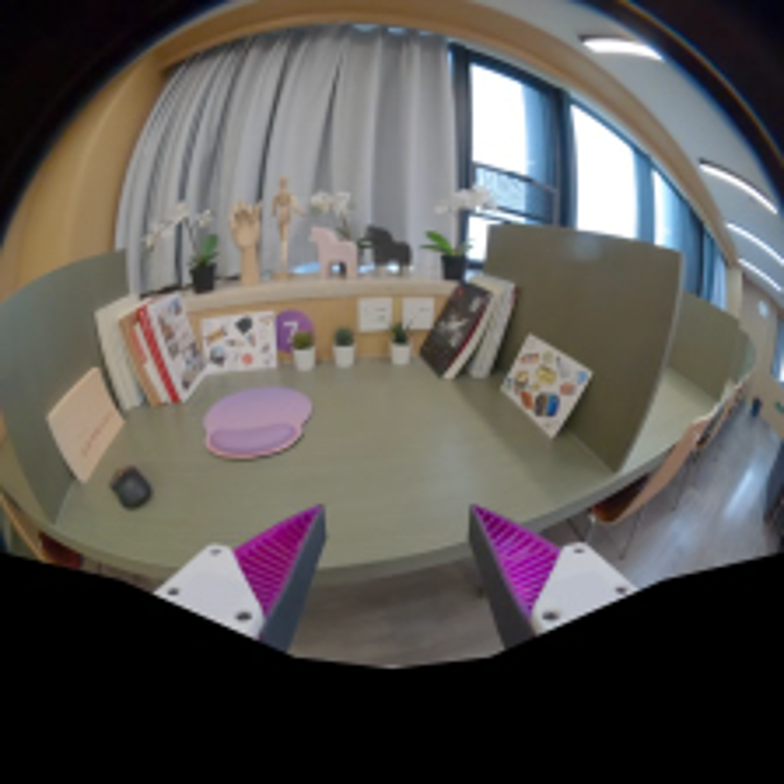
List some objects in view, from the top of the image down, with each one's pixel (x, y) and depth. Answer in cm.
- white orchid plant: [474, 197], 66.8 cm
- white orchid plant: [334, 204], 77.3 cm
- wooden hand model: [243, 222], 65.4 cm
- white orchid plant: [204, 250], 68.6 cm
- pink horse figurine: [330, 250], 77.5 cm
- black horse figurine: [386, 250], 80.2 cm
- book: [467, 306], 73.6 cm
- small potted plant: [400, 334], 78.7 cm
- book: [243, 341], 73.8 cm
- small potted plant: [344, 344], 77.5 cm
- small potted plant: [302, 344], 75.5 cm
- book: [173, 348], 57.5 cm
- book: [484, 358], 74.7 cm
- book: [544, 383], 58.7 cm
- purple mouse pad: [250, 421], 54.8 cm
- wooden chair: [628, 505], 64.6 cm

